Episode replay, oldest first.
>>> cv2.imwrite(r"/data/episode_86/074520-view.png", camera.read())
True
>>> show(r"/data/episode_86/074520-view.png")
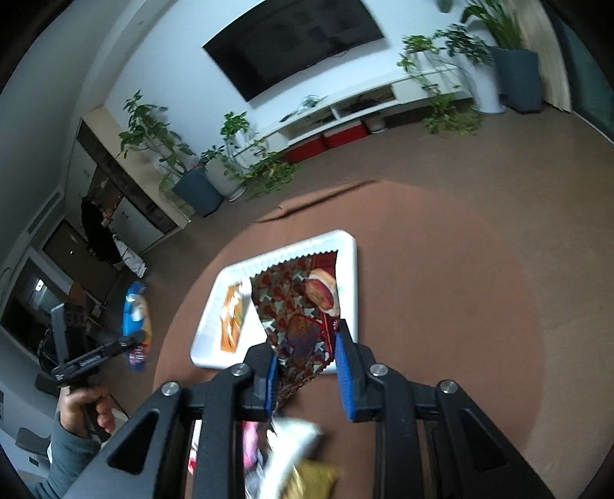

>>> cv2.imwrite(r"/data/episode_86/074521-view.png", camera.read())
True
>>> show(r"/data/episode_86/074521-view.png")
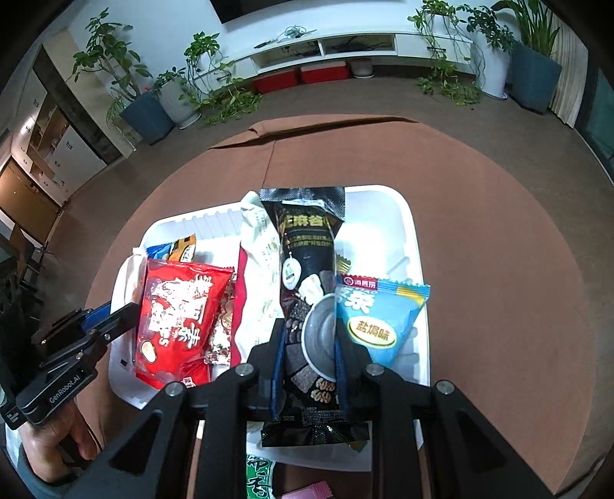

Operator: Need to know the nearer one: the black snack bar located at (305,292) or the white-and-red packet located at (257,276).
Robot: black snack bar
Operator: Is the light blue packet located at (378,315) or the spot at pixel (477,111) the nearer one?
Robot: light blue packet located at (378,315)
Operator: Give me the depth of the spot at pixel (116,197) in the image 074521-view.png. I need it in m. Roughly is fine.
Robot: 1.6
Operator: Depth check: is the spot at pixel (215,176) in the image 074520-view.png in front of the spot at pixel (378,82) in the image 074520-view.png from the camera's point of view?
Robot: No
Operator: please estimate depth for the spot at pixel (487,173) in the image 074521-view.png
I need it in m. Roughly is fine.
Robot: 0.2
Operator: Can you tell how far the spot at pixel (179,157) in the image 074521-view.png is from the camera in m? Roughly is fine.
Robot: 1.5
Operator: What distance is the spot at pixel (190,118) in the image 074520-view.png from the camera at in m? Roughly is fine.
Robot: 2.0
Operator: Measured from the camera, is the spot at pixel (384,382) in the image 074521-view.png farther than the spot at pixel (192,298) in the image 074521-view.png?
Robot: No
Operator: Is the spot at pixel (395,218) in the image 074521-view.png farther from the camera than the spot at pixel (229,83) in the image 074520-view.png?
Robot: No
